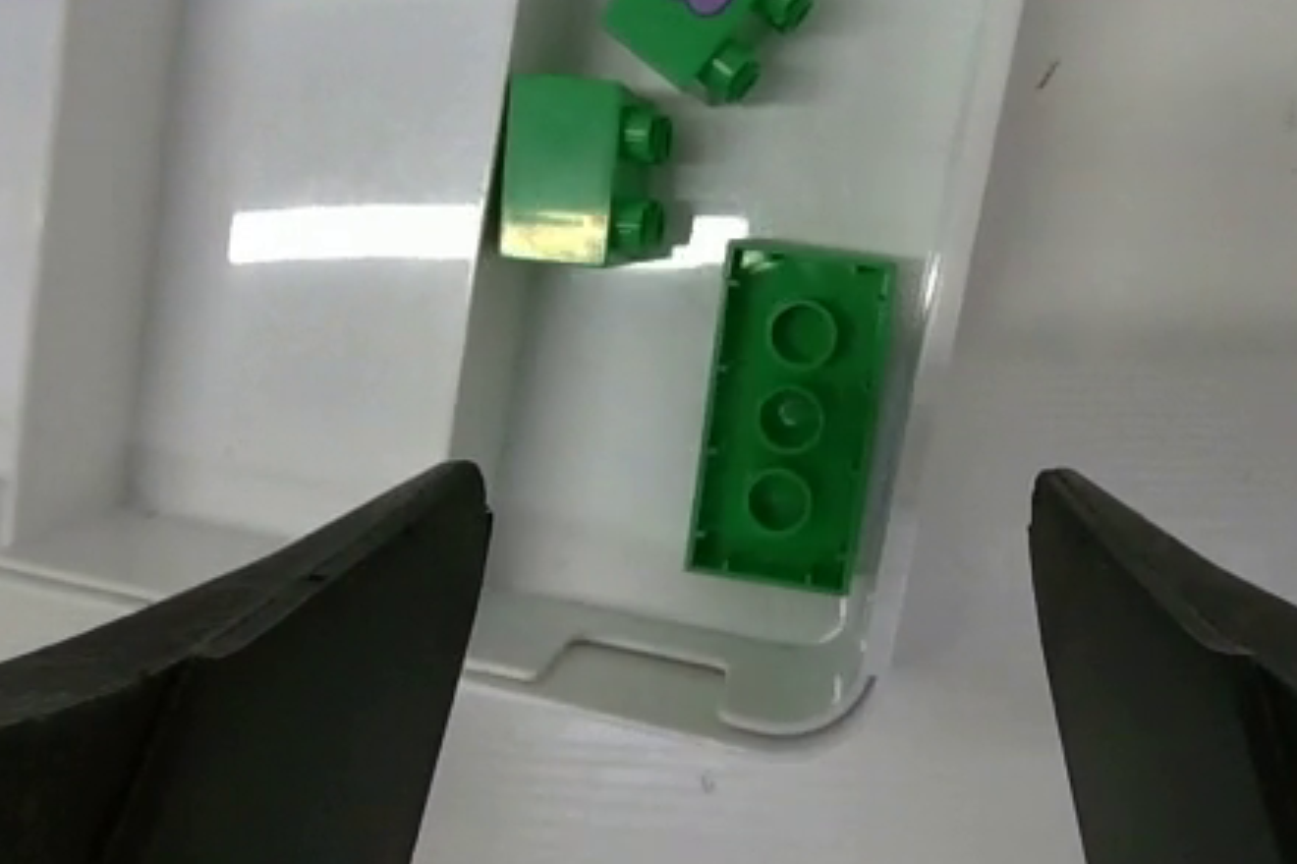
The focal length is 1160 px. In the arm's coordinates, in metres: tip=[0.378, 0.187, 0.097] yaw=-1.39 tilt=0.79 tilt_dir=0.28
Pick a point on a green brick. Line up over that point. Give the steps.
Green brick: at (803, 349)
Spot straight below the gripper: (805, 421)
Gap right in the image ≈ -0.001 m
Gap up in the image ≈ 0.013 m
Image right, in the arm's axes = (cos(yaw), sin(yaw)) = (cos(-1.39), sin(-1.39)) = (0.180, -0.984)
Image up, in the arm's axes = (-sin(yaw), cos(yaw)) = (0.984, 0.180)
Move = gap right * image right + gap up * image up = -0.001 * (0.180, -0.984) + 0.013 * (0.984, 0.180) = (0.013, 0.003) m
Target = tip + move = (0.378, 0.187) + (0.013, 0.003) = (0.391, 0.190) m
Length of the move = sqrt(0.013^2 + 0.003^2) = 0.013 m
Lined up before the move (within 0.02 m)? 0.013 < 0.02, so yes
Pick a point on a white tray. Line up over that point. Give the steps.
White tray: at (172, 296)
Spot straight below the gripper: (805, 421)
Gap right in the image ≈ -0.131 m
Gap up in the image ≈ 0.021 m
Image right, in the arm's axes = (cos(yaw), sin(yaw)) = (cos(-1.39), sin(-1.39)) = (0.180, -0.984)
Image up, in the arm's axes = (-sin(yaw), cos(yaw)) = (0.984, 0.180)
Move = gap right * image right + gap up * image up = -0.131 * (0.180, -0.984) + 0.021 * (0.984, 0.180) = (-0.003, 0.133) m
Target = tip + move = (0.378, 0.187) + (-0.003, 0.133) = (0.375, 0.320) m
Length of the move = sqrt((-0.003)^2 + 0.133^2) = 0.133 m
Lined up before the move (within 0.02 m)? 0.133 >= 0.02, so no
